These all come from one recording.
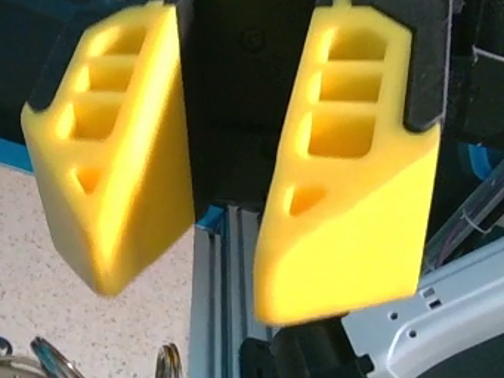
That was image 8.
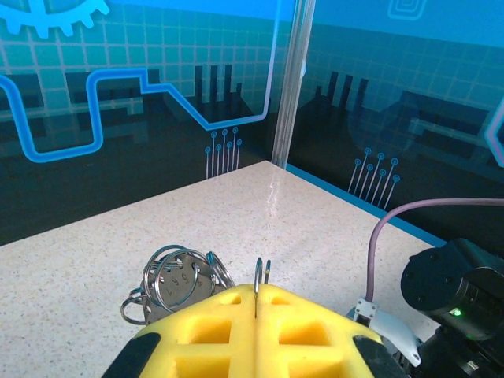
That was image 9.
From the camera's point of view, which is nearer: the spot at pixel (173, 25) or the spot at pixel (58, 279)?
The spot at pixel (58, 279)
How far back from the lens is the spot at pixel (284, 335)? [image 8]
Approx. 47.1 centimetres
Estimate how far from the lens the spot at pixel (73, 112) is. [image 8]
Approx. 11.0 centimetres
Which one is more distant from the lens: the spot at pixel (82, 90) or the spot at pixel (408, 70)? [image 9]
The spot at pixel (408, 70)
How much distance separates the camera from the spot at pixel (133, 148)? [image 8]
Approx. 10.4 centimetres
